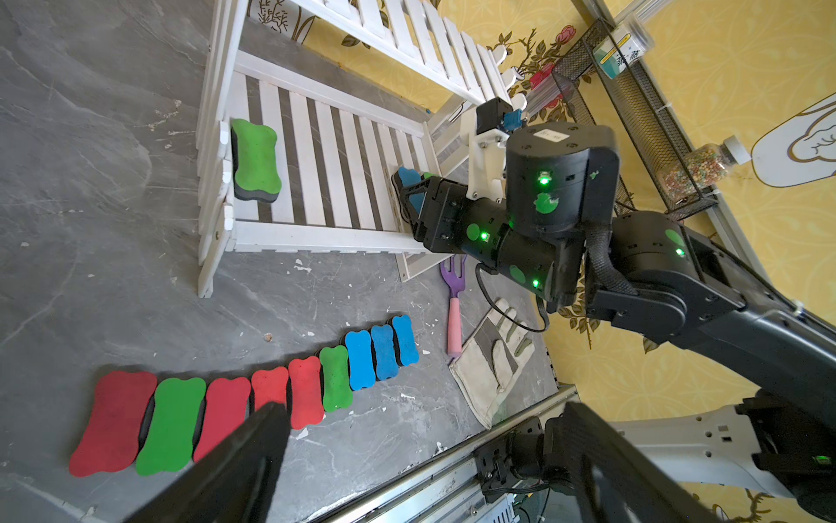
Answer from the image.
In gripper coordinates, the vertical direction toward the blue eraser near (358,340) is down.
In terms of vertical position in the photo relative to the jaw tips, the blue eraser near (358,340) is further up.
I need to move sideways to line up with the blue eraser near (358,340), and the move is 0.09 m left.
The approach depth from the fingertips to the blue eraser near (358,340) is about 0.25 m.
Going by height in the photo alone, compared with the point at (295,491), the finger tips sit higher.
